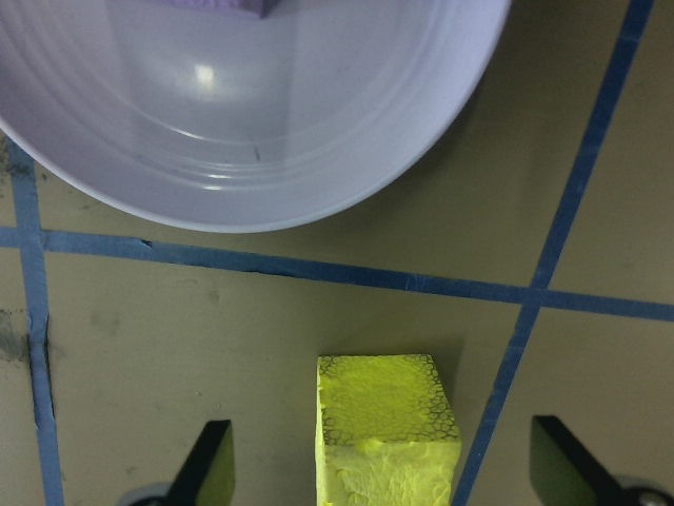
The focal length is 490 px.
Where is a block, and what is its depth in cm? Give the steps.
Location: (387, 431)
Edge pixels: (317, 430), (457, 430)
Size in pixels = 457 - 317 = 140 px
Physical size ≈ 6.0 cm
Distance from the camera = focal length · physical size / size in pixels = 490 · 6.0 / 140 = 21.0 cm
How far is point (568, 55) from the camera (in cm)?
20.0
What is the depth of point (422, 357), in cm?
25.3
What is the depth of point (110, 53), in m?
0.18
